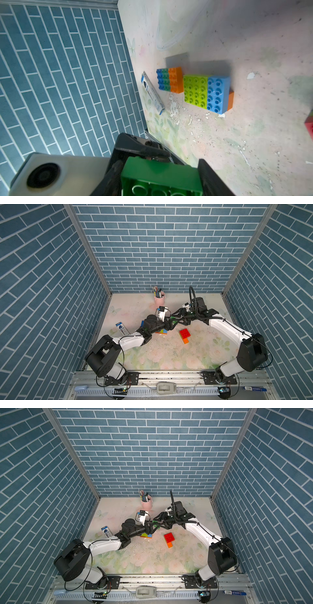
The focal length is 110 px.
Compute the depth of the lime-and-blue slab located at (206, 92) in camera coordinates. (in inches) about 8.6 inches
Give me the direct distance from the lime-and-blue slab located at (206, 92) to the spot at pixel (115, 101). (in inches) about 23.0 inches
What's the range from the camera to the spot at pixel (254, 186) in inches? about 9.0 inches
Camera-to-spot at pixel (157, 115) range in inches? about 22.1 inches
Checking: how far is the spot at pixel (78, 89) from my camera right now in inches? about 22.6 inches
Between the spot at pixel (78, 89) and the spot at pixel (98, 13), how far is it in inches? about 15.4 inches
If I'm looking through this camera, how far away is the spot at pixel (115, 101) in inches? about 26.8 inches
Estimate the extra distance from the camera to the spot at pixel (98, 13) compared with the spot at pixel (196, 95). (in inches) about 13.5 inches
